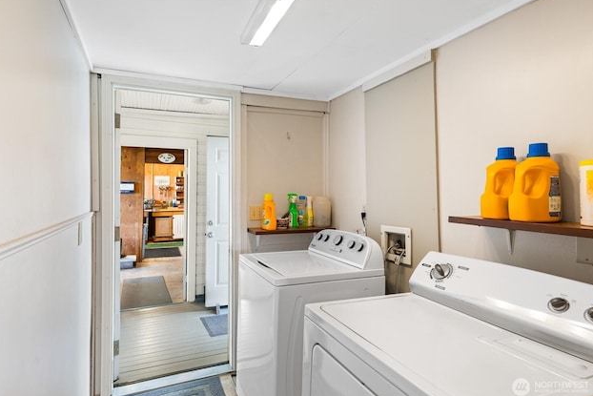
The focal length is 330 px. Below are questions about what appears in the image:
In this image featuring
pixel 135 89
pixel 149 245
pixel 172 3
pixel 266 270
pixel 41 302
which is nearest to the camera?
pixel 41 302

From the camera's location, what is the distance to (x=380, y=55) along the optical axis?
6.54 ft

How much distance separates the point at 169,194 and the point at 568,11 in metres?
10.0

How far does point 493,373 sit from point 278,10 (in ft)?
5.06

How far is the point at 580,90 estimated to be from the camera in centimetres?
122

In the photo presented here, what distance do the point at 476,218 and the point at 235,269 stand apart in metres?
1.79

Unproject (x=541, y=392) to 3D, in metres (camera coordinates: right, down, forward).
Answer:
(0.58, 0.46, 0.79)

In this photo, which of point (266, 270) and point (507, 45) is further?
point (266, 270)

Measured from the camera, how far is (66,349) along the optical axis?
1483 mm

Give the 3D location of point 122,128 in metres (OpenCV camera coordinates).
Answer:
(-1.92, -0.77, 3.66)

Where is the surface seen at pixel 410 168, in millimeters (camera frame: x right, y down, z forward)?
(680, -177, 1989)

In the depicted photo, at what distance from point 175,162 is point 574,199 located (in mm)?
9194

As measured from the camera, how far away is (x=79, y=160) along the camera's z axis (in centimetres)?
182

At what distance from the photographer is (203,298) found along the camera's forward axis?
430 centimetres

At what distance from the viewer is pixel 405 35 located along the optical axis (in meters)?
1.74

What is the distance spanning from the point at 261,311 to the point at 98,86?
182 centimetres

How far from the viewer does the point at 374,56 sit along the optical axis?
6.59 ft

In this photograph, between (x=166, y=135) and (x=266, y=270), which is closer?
(x=266, y=270)

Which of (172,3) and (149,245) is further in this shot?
(149,245)

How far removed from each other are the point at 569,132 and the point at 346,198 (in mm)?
1557

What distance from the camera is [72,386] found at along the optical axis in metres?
1.60

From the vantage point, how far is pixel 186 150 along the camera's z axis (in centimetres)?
418

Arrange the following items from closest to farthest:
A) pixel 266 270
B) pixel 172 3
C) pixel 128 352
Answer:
pixel 172 3, pixel 266 270, pixel 128 352
